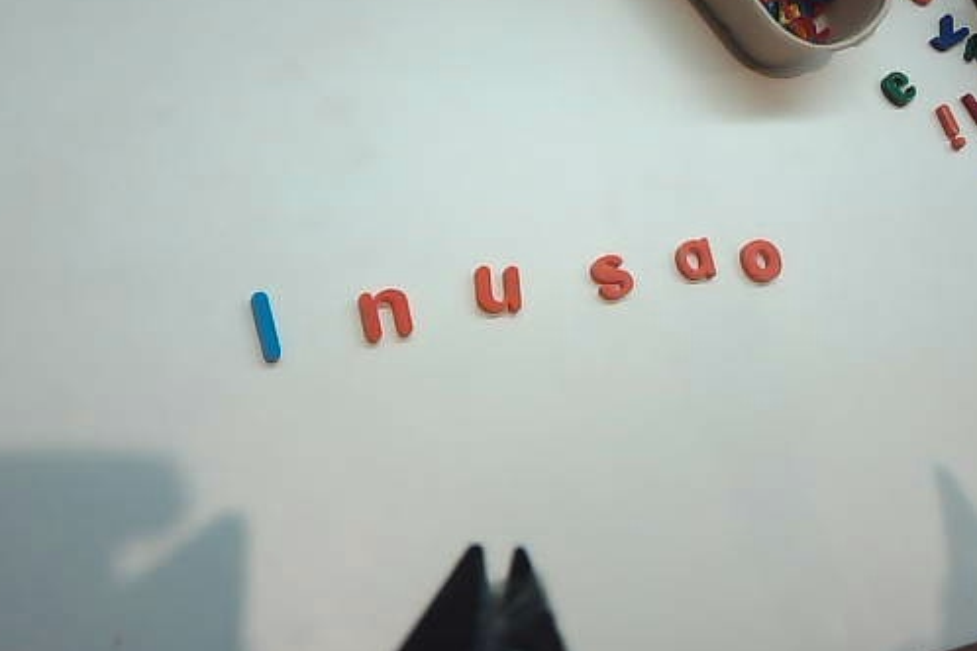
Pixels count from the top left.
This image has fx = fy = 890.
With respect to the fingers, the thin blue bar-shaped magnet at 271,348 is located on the left.
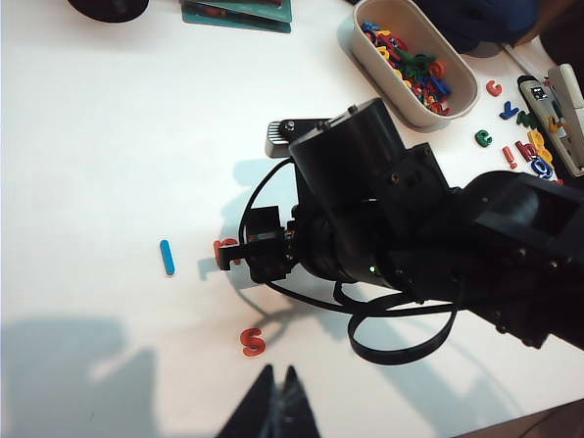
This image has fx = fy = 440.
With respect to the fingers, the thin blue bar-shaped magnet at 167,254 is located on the left.
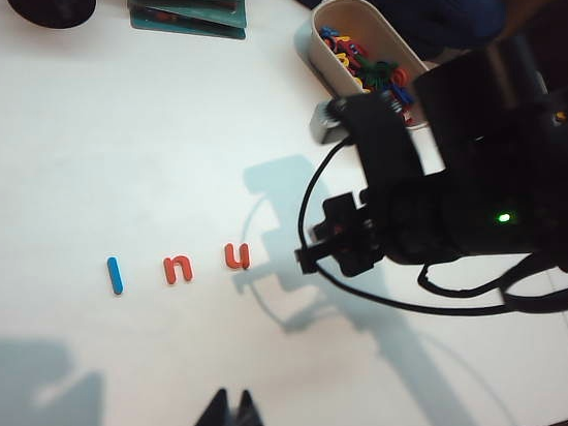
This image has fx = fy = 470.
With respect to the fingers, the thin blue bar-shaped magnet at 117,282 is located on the left.
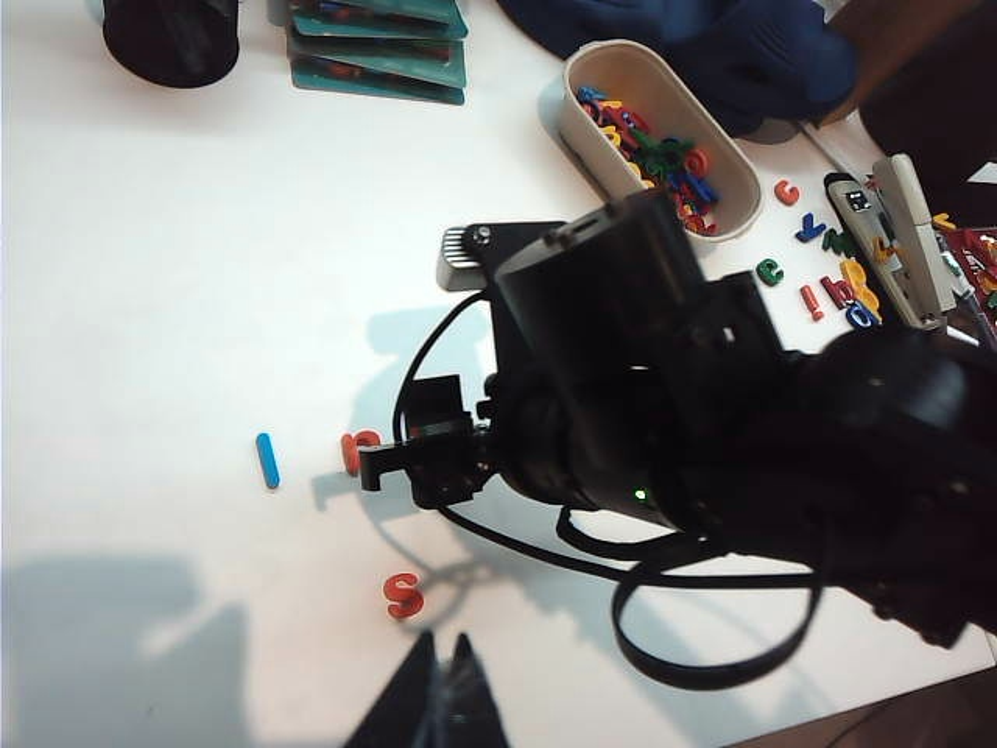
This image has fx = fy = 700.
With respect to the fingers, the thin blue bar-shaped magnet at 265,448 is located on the left.
